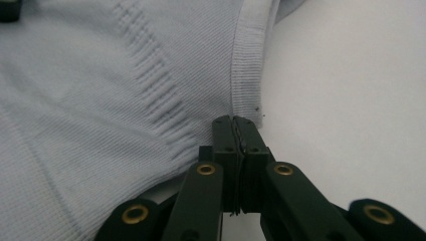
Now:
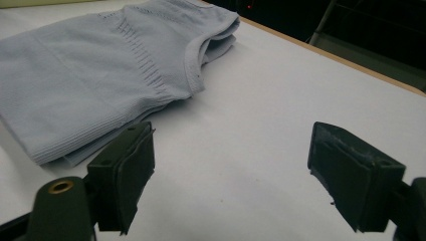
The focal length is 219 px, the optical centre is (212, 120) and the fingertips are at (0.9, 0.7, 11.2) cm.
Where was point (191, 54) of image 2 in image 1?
[248, 45]
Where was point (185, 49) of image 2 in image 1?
[235, 29]
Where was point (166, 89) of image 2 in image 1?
[191, 136]
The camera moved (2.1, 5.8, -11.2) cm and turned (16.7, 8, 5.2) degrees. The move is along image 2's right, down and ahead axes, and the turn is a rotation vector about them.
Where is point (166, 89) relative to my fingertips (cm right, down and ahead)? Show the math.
Same point in image 1: (191, 136)
Lens distortion: small
Corrected for the turn = (191, 136) rotated by (-16.7, -8, -5.2) degrees = (162, 208)
Shift in y = 208 - 89 = 119 px
Pixels from centre = 208 - 120 = 88 px
Depth = (focal length · move down - pixels from centre · move ahead) / shift = (219 · 5.8 - 88 · (-11.2)) / 119 = (1270.2 - (-985.6)) / 119 = 2255.8 / 119 = 19.0 cm
Right of the camera = (x - centre x) · depth / focal length = (166 - 212) · 19.0 / 219 = -4.0 cm
Down from the camera = (y - centre y) · depth / focal length = (89 - 120) · 19.0 / 219 = -2.7 cm
Offset = (right, down, depth) - fingertips = (-4.0, -2.7, 19.0) - (0.9, 0.7, 11.2) = (-4.9, -3.4, 7.8) cm
If I closed now, would that point be between the fingertips? no
